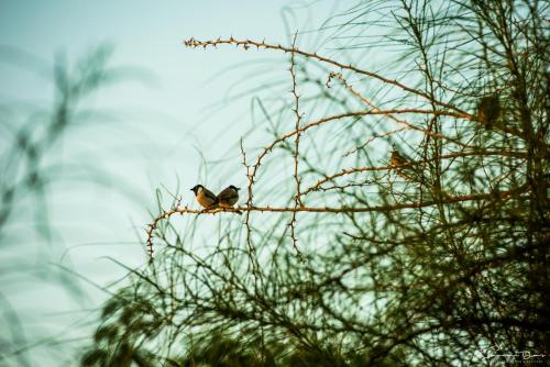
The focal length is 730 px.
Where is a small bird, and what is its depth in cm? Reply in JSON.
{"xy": [407, 169], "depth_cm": 342.6}
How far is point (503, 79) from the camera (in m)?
3.23
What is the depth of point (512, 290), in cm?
299.7
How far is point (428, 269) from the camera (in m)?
3.02
